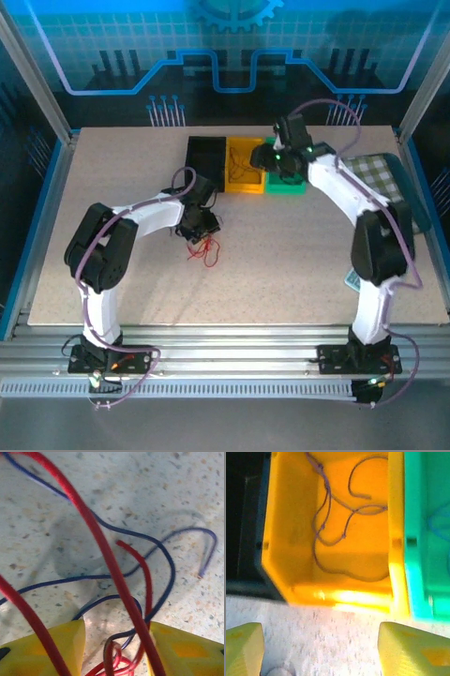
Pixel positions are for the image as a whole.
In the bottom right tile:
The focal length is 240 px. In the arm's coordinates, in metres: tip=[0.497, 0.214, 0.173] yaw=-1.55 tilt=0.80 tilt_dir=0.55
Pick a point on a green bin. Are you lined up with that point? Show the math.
Green bin: at (414, 592)
Spot straight below the gripper: (388, 613)
Error right in the picture ≈ 0.024 m
Error up in the picture ≈ 0.016 m
Picture right, in the arm's axes = (cos(yaw), sin(yaw)) = (cos(-1.55), sin(-1.55)) = (0.021, -1.000)
Picture up, in the arm's axes = (-sin(yaw), cos(yaw)) = (1.000, 0.021)
Move = error right · picture right + error up · picture up = 0.024 · (0.021, -1.000) + 0.016 · (1.000, 0.021) = (0.017, -0.024) m
Goal = tip + move = (0.497, 0.214) + (0.017, -0.024) = (0.514, 0.190) m
Distance to move = √(0.017² + (-0.024)²) = 0.029 m
Lined up (within 0.02 m)? 0.029 ≥ 0.02, so no
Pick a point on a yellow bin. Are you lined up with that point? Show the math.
Yellow bin: at (286, 518)
Spot straight below the gripper: (388, 613)
Error right in the picture ≈ -0.085 m
Error up in the picture ≈ 0.090 m
Picture right, in the arm's axes = (cos(yaw), sin(yaw)) = (cos(-1.55), sin(-1.55)) = (0.021, -1.000)
Picture up, in the arm's axes = (-sin(yaw), cos(yaw)) = (1.000, 0.021)
Move = error right · picture right + error up · picture up = -0.085 · (0.021, -1.000) + 0.090 · (1.000, 0.021) = (0.088, 0.087) m
Goal = tip + move = (0.497, 0.214) + (0.088, 0.087) = (0.585, 0.301) m
Distance to move = √(0.088² + 0.087²) = 0.124 m
Lined up (within 0.02 m)? 0.124 ≥ 0.02, so no
